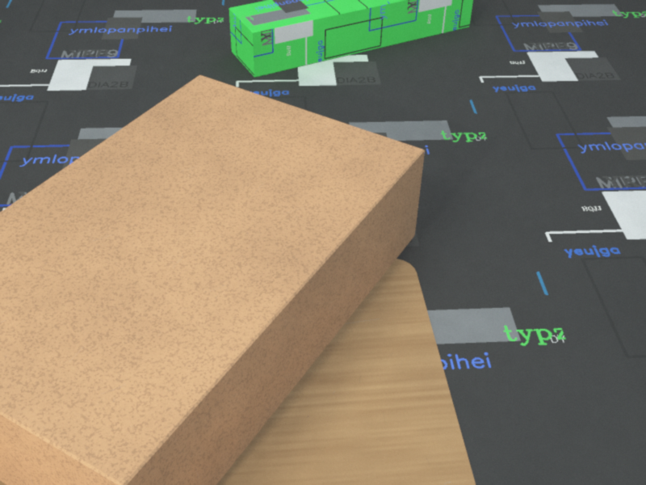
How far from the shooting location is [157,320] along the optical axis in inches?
12.62

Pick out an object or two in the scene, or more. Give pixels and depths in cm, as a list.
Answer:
- box [333, 28]: 59.1 cm

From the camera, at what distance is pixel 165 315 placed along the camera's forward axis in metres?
0.323

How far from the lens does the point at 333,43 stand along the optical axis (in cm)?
59.8

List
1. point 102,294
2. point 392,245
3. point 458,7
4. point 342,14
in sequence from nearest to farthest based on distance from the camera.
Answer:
point 102,294 → point 392,245 → point 342,14 → point 458,7

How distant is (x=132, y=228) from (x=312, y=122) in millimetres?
120

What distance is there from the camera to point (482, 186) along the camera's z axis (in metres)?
0.490

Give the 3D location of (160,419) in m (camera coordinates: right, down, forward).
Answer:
(-0.057, 0.062, 0.284)

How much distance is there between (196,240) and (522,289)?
6.86 inches

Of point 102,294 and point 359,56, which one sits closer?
point 102,294

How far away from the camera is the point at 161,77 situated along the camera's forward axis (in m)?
0.583

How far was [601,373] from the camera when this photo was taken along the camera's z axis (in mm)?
380

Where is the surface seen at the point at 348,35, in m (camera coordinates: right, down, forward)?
(0.019, -0.153, 0.600)

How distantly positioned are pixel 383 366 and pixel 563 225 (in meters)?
0.152

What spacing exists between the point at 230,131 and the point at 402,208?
3.88 inches

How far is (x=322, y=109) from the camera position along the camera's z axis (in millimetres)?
554

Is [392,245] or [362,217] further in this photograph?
[392,245]

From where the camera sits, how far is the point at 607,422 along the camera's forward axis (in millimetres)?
359
